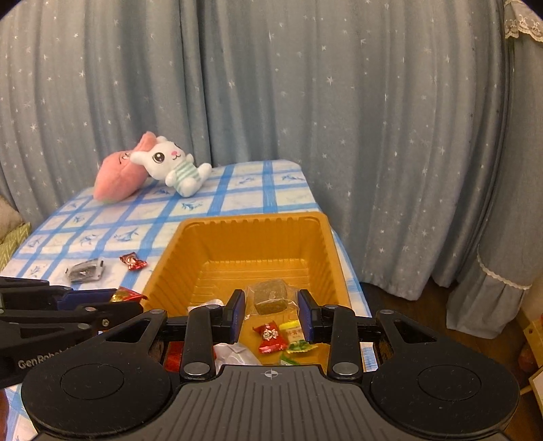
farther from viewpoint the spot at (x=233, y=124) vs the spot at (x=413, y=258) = the spot at (x=413, y=258)
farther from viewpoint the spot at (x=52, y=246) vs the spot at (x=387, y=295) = the spot at (x=387, y=295)
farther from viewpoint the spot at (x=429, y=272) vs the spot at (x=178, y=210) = the spot at (x=429, y=272)
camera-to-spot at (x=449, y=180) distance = 79 centimeters
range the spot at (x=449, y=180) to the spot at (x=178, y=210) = 94 centimeters
